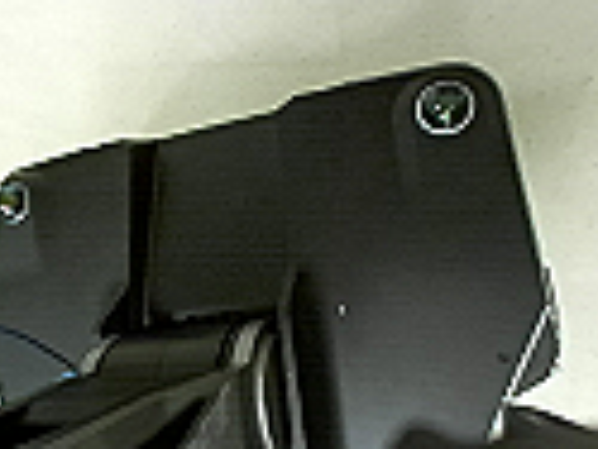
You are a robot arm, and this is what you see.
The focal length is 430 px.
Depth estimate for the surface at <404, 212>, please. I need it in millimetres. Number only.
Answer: 407
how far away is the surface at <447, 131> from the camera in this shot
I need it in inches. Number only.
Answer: 15.9
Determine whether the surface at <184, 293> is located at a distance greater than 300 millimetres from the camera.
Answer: Yes
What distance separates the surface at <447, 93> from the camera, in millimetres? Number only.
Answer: 407
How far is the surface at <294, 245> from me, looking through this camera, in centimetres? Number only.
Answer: 42.5
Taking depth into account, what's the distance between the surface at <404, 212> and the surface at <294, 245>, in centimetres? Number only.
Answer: 11.0
